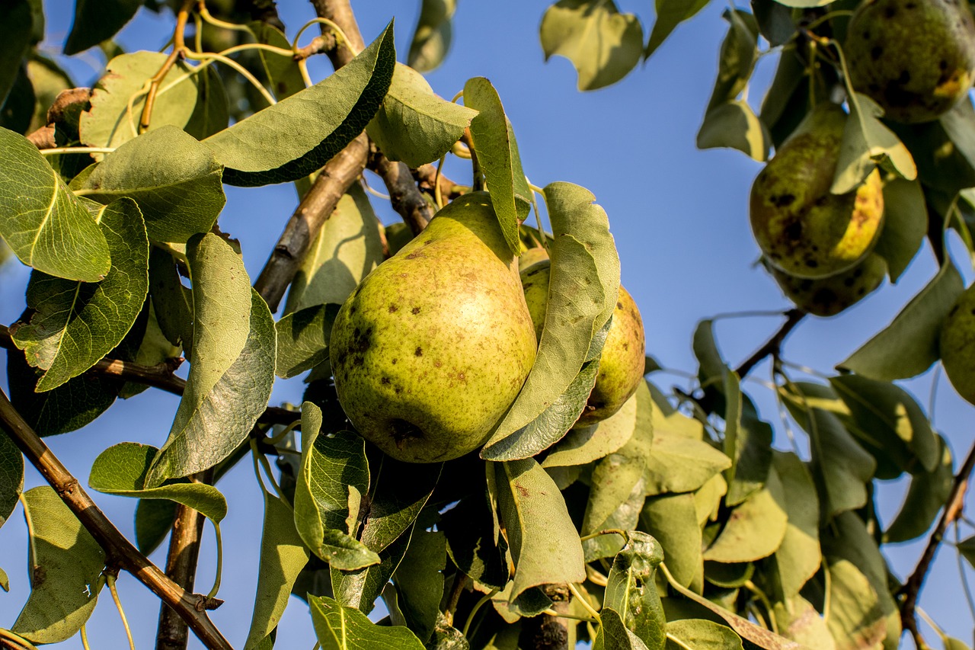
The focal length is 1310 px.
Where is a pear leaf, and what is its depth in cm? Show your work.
Pixel: (87, 305)
Endpoints: (36, 389), (142, 216)
Apparent size = √((142 − 36)² + (389 − 216)²) = 203 px
Physical size ≈ 6.5 cm
Distance from the camera = focal length × physical size / apparent size = 1310 × 6.5 / 203 = 41.9 cm
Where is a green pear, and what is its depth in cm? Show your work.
Pixel: (436, 339)
Endpoints: (393, 456), (487, 194)
Apparent size = √((487 − 393)² + (456 − 194)²) = 278 px
Physical size ≈ 9.0 cm
Distance from the camera = focal length × physical size / apparent size = 1310 × 9.0 / 278 = 42.4 cm
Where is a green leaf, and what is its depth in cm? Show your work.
Pixel: (218, 364)
Endpoints: (201, 469), (232, 249)
Apparent size = √((232 − 201)² + (469 − 249)²) = 222 px
Physical size ≈ 7.1 cm
Distance from the camera = focal length × physical size / apparent size = 1310 × 7.1 / 222 = 41.9 cm
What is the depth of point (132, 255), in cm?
42.2
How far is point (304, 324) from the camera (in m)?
0.48
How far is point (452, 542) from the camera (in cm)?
47.9
